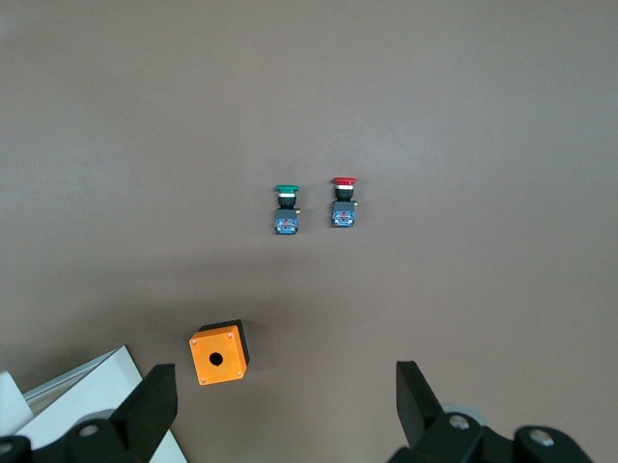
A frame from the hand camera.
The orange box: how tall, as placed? About 0.065m.
